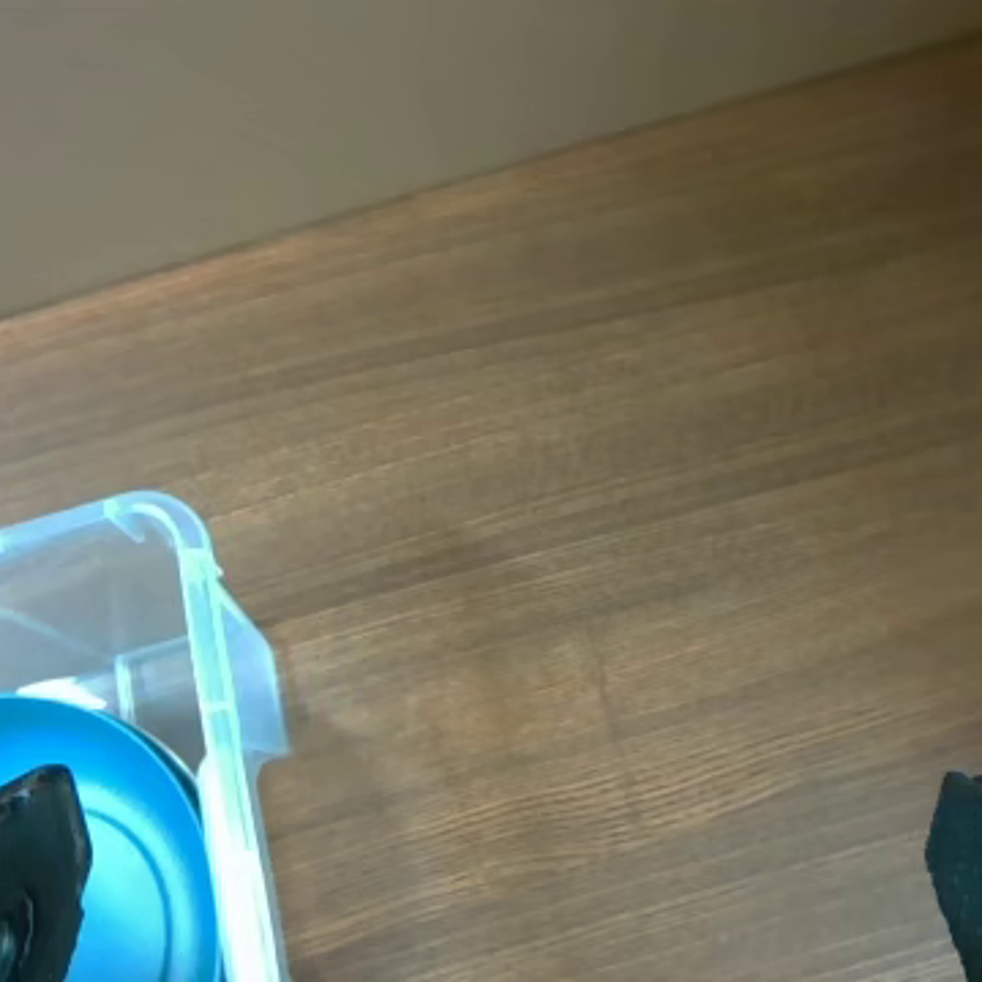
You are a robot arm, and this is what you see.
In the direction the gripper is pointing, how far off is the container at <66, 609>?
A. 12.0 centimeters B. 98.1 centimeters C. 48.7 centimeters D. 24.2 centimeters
D. 24.2 centimeters

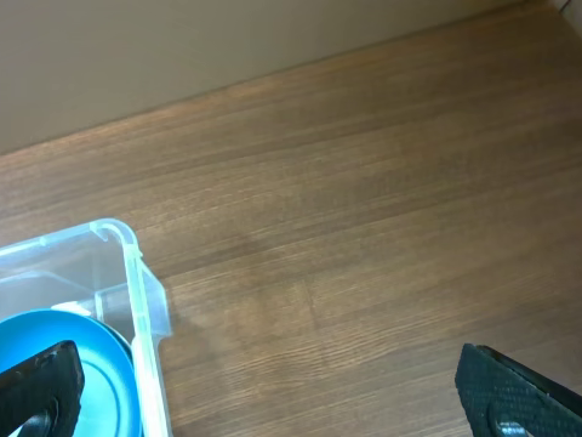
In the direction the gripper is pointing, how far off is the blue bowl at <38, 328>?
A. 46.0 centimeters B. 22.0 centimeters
B. 22.0 centimeters

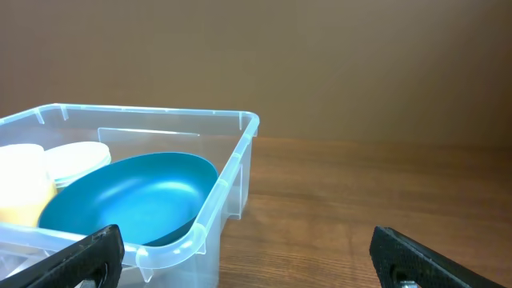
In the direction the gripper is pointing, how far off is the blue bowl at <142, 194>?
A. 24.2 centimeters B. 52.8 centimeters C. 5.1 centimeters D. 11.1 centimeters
A. 24.2 centimeters

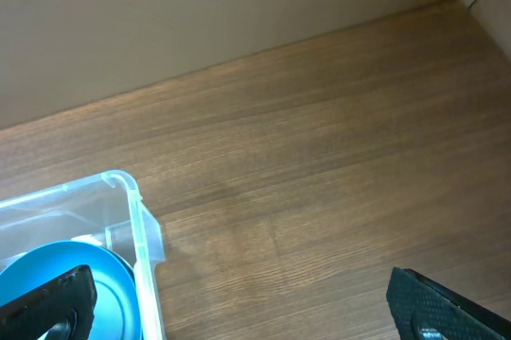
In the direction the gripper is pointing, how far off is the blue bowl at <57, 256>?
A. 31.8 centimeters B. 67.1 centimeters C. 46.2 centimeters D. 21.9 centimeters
D. 21.9 centimeters

